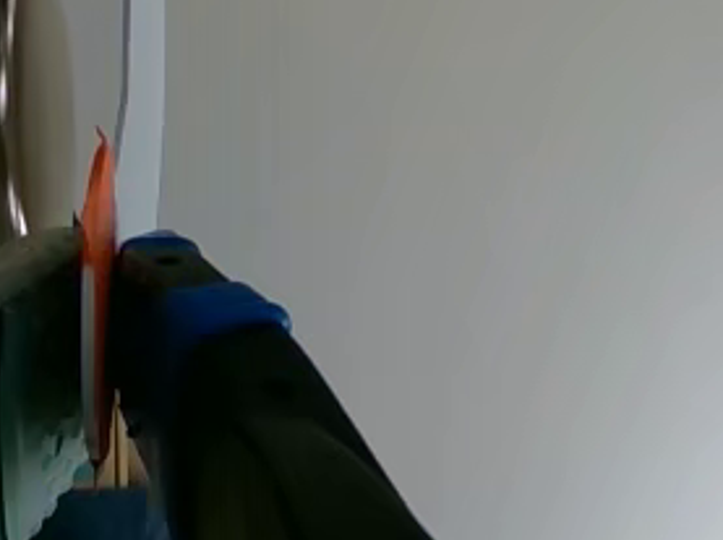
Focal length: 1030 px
**Which has more distance from the camera: the spot at (557, 533) or the spot at (492, 14)?**
The spot at (557, 533).

**Which one is less deep in the scene, the spot at (330, 249) or the spot at (452, 483)?**
The spot at (330, 249).

**Is the gap between the camera and the spot at (437, 345) smaller than 0.6 m? Yes or no?**
No.

**From the camera, how far is the spot at (361, 63)?**
1.03 m.

